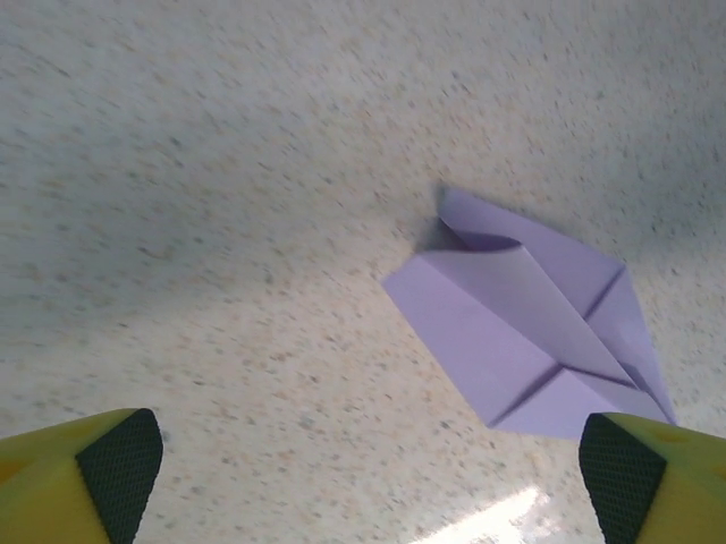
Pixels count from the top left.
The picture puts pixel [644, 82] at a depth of 314 millimetres.
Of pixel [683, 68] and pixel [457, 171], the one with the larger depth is pixel [683, 68].
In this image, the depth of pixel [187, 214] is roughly 217 millimetres.
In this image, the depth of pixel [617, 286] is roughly 275 millimetres.
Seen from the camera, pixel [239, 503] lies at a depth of 200 millimetres.
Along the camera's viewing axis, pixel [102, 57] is 221 millimetres out.
